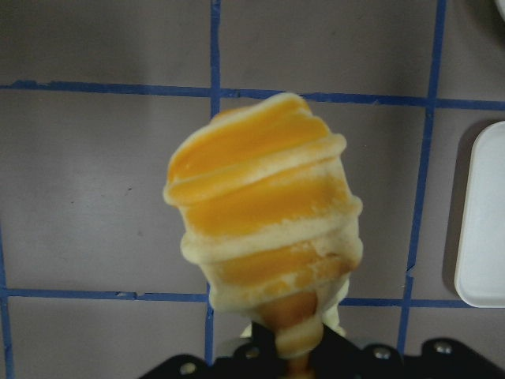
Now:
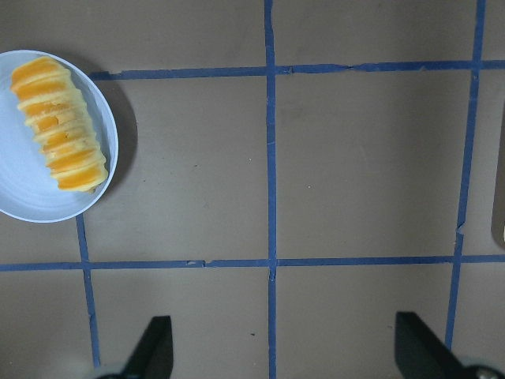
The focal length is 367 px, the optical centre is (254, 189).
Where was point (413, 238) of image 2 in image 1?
[361, 278]
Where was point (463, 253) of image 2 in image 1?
[412, 297]
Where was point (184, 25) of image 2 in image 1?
[123, 37]
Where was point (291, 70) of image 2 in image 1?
[237, 94]
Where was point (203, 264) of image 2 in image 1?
[135, 297]
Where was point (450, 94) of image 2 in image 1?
[403, 130]
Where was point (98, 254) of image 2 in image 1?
[17, 280]
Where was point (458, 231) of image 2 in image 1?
[408, 274]
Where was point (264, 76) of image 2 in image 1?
[208, 98]
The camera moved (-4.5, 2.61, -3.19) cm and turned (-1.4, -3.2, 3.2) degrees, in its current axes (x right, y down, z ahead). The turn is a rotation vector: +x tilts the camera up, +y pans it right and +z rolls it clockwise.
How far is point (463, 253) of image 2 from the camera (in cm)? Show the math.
In image 1: (412, 297)
Lens distortion: small
With the camera's turn undone = (412, 297) rotated by (1.4, 3.2, -3.2) degrees = (441, 280)
Disparity in y = 280 - 253 = 27 px
Pixels from centre = 280 - 189 = 91 px
Depth = (focal length * move down - pixels from centre * move ahead) / disparity = (367 * 2.61 - 91 * (-3.19)) / 27 = (957.87 - (-290.29)) / 27 = 1248.16 / 27 = 46.2 cm
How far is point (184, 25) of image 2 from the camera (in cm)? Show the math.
In image 1: (123, 37)
Lens distortion: small
With the camera's turn undone = (123, 37) rotated by (1.4, 3.2, -3.2) degrees = (136, 36)
Disparity in x = 136 - 184 = -48 px
Pixels from centre = 136 - 254 = -118 px
Depth = (focal length * move right - pixels from centre * move ahead) / disparity = (367 * (-4.5) - (-118) * (-3.19)) / (-48) = (-1651.5 - 376.42) / (-48) = -2027.92 / (-48) = 42.2 cm
